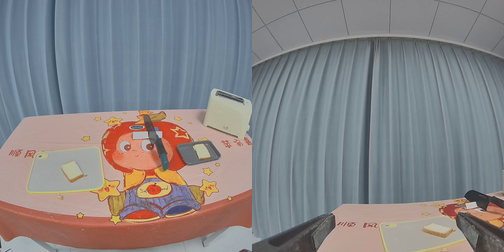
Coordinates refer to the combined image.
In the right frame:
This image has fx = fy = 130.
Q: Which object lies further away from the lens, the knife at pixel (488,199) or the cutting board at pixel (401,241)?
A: the knife
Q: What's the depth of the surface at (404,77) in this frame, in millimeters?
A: 1571 millimeters
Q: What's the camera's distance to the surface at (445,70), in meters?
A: 1.608 meters
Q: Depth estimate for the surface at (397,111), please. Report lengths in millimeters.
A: 1406 millimeters
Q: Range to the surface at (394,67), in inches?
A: 64.4 inches
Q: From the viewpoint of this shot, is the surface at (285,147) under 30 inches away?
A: no
